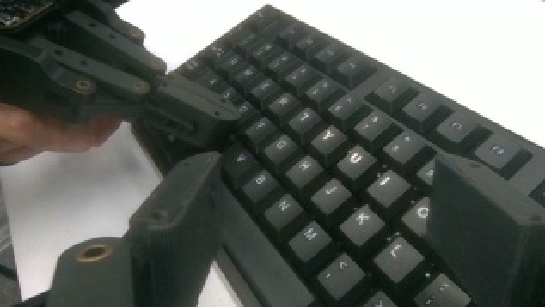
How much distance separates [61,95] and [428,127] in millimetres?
155

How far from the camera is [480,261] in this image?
0.247 feet

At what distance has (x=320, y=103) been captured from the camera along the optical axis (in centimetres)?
19.1

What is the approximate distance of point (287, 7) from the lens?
299 mm

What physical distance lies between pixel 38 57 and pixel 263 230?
114mm

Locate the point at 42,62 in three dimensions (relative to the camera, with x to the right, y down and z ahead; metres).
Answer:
(-0.089, -0.036, 0.149)

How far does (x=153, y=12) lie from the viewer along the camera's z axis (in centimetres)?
36.5

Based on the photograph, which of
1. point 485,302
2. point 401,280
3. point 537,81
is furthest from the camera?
point 537,81

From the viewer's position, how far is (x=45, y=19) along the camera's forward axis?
0.172 metres

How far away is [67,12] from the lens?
0.608 feet

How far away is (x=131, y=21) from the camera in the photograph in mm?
367

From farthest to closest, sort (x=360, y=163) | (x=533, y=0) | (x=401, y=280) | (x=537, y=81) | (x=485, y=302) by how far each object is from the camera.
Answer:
(x=533, y=0), (x=537, y=81), (x=360, y=163), (x=401, y=280), (x=485, y=302)

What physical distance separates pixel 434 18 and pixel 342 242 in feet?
0.565

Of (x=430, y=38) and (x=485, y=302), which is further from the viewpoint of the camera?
(x=430, y=38)

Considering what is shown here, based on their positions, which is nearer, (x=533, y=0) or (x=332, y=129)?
(x=332, y=129)

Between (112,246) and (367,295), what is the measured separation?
0.309ft

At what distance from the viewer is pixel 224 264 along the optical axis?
16.1 centimetres

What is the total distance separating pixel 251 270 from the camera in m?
0.151

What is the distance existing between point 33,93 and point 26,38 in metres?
0.028

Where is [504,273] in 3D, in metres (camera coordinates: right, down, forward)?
(0.044, 0.023, 0.068)

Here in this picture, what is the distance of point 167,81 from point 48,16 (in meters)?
0.058

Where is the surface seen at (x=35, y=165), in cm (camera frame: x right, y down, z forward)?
(-16.6, 0.8, 27.0)

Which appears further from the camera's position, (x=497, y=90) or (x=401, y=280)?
(x=497, y=90)
